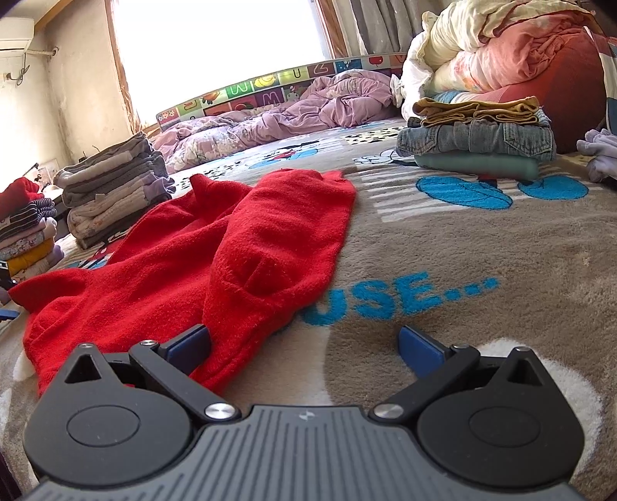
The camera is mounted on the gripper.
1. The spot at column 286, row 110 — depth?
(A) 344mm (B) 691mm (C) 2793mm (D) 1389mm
D
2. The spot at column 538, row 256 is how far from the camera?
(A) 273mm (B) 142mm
B
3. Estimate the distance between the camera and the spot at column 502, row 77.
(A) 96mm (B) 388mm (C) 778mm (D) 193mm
B
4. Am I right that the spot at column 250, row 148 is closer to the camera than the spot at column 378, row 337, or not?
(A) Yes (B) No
B
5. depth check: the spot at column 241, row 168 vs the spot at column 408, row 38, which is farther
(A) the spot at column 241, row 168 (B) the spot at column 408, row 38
B
